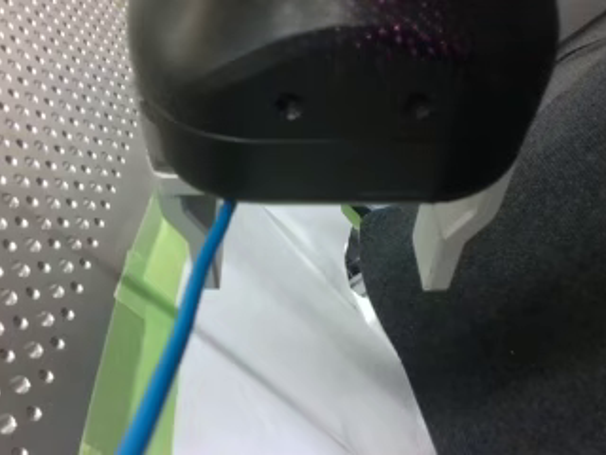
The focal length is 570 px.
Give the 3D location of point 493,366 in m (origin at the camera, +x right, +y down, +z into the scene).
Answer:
(0.204, 0.150, 0.624)

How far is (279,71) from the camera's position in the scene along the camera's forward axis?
0.08m

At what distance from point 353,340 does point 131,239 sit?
0.30 metres

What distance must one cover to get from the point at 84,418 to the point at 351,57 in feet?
0.78

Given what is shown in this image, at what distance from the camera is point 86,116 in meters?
0.41

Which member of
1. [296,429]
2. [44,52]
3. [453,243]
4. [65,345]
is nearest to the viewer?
[453,243]

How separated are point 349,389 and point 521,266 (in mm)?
265

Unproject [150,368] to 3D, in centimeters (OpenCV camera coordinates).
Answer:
(-8.4, 7.8, 31.1)

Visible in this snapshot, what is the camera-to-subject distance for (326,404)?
0.45m

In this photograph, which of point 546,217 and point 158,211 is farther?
point 546,217

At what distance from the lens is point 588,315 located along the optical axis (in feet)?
1.94

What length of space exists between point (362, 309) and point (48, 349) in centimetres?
47.4

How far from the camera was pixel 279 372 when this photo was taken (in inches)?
16.68

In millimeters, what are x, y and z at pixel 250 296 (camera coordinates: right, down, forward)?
(-42, 56, 459)

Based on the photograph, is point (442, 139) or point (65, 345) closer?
point (442, 139)

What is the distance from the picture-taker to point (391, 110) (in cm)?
8.2

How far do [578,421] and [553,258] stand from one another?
17.1 centimetres

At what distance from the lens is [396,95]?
0.08 metres

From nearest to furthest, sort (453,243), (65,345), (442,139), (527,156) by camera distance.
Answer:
1. (442,139)
2. (453,243)
3. (65,345)
4. (527,156)

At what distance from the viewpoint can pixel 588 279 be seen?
0.60 meters

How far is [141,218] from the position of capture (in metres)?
0.39

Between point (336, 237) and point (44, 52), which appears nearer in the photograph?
point (44, 52)

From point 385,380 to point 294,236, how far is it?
181 mm
